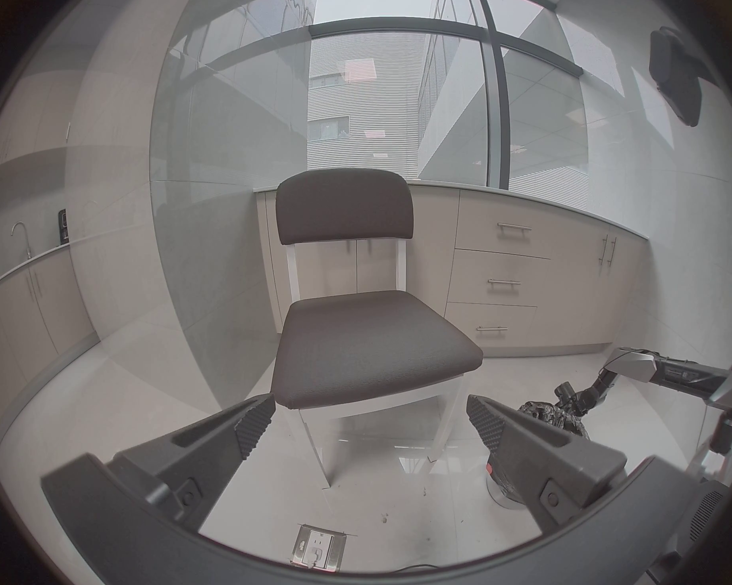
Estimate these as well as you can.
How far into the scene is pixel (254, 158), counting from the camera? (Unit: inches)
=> 26.6
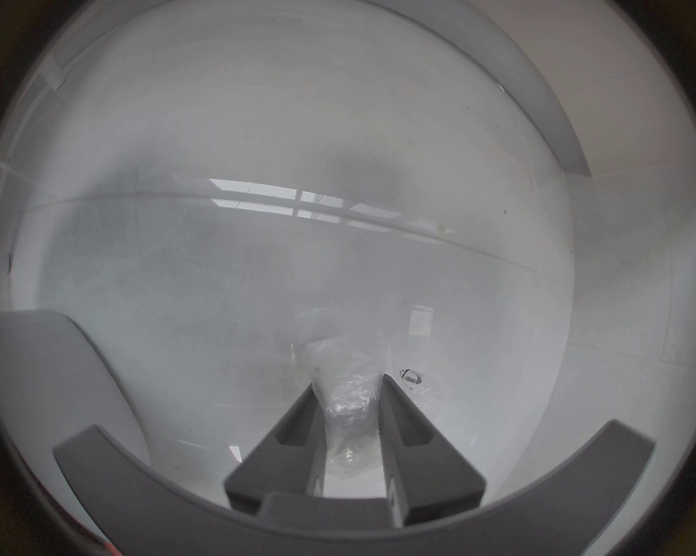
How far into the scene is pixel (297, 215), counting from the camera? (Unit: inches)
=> 4.5
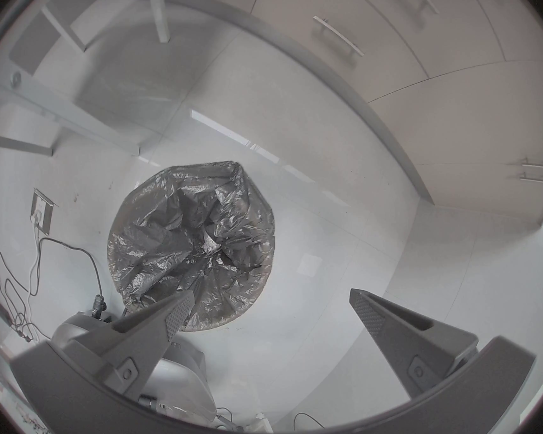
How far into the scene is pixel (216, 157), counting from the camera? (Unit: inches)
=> 16.2
